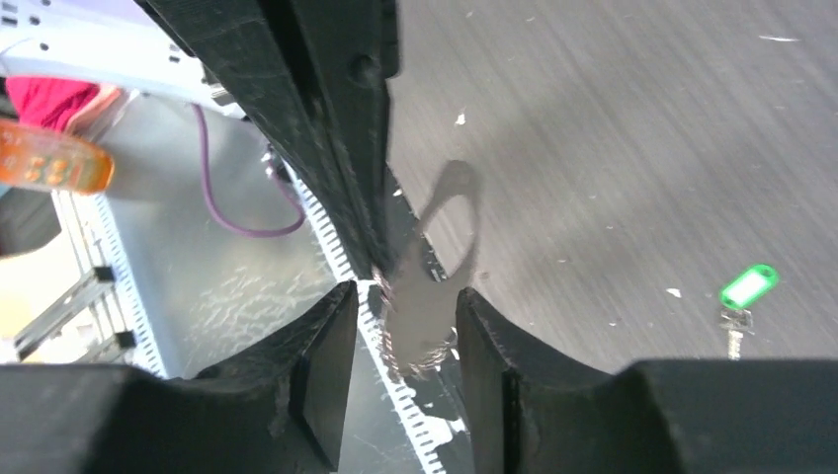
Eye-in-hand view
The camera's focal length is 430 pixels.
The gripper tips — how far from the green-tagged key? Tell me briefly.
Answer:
Distance from the fingertips to the green-tagged key: 377 mm.
